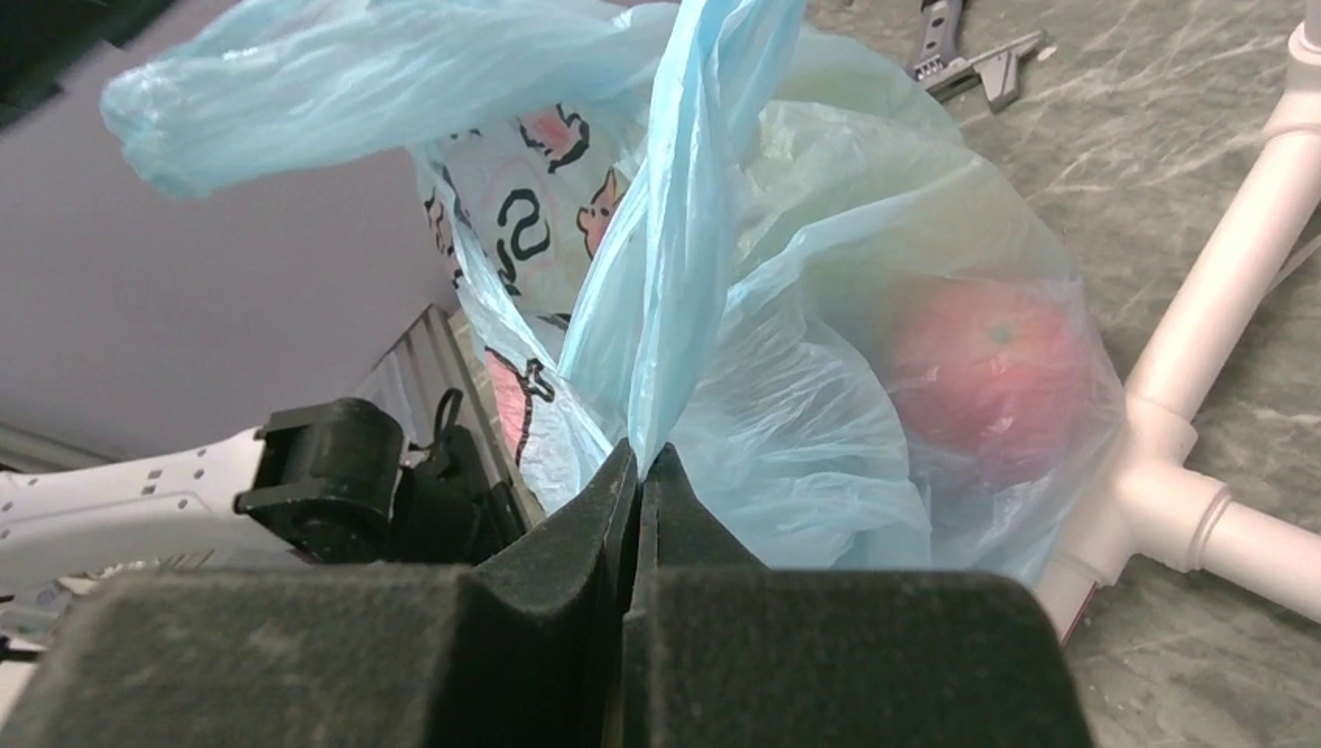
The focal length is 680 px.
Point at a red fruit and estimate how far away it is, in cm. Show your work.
Pixel: (988, 382)
Edges: (985, 485), (992, 282)
Apparent size = sqrt((992 - 985)^2 + (485 - 282)^2) = 203 px
Real size: about 6.9 cm
Depth = focal length * real size / apparent size = 680 * 6.9 / 203 = 23.1 cm
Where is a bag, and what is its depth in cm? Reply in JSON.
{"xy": [703, 218], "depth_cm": 11.2}
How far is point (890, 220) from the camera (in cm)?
21.3
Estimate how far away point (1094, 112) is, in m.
0.354
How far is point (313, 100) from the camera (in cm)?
17.6
